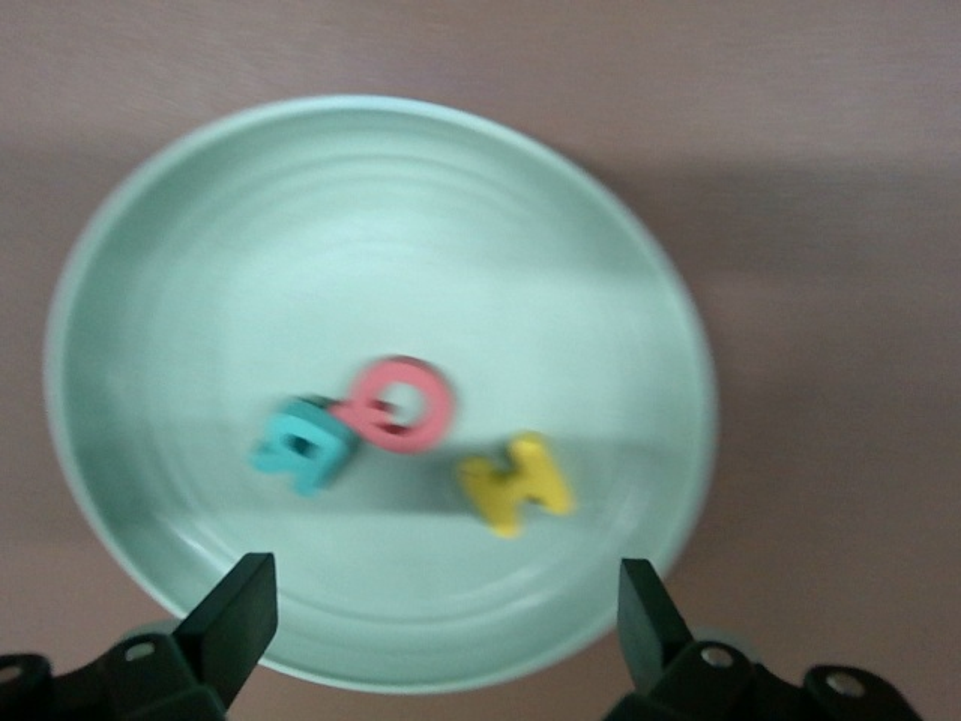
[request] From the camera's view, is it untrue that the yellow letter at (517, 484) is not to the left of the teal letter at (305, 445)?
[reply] no
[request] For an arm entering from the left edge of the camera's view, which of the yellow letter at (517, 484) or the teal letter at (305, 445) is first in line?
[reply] the teal letter
